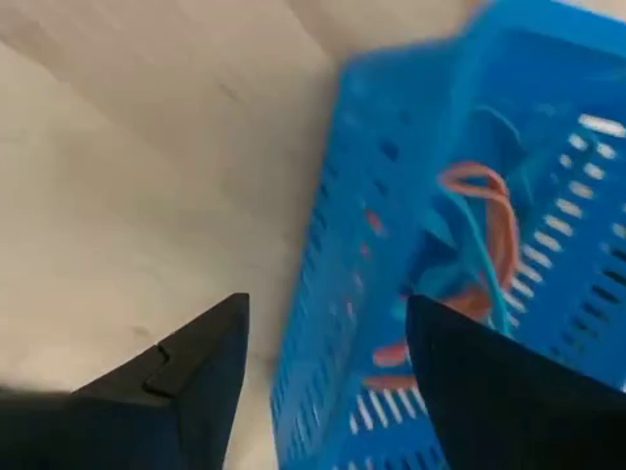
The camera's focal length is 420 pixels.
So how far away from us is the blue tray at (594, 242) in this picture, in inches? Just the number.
5.7
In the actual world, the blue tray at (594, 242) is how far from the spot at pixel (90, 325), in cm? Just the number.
16.3
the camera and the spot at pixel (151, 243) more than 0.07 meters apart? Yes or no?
yes
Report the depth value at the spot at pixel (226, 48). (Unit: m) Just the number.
0.098
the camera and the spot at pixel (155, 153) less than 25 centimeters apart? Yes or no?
yes
